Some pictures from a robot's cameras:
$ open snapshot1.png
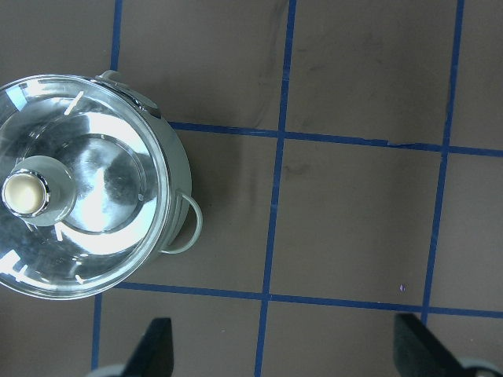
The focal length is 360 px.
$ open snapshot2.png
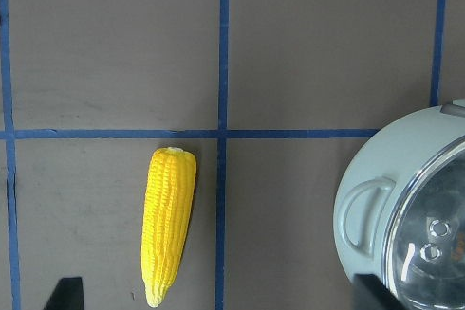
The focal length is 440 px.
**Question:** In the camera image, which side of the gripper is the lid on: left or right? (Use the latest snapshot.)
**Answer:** right

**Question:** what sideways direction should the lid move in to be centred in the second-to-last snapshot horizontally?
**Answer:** right

